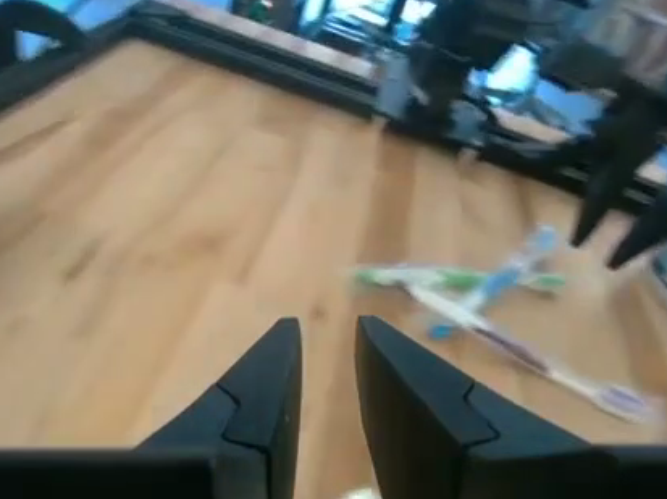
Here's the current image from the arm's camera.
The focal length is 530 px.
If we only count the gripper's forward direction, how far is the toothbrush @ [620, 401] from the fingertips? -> 20.6 centimetres
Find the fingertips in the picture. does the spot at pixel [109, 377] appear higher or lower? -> lower
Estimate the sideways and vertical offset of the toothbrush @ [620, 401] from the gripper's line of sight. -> right 22.4 centimetres, then down 17.7 centimetres
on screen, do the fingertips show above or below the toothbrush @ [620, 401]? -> above
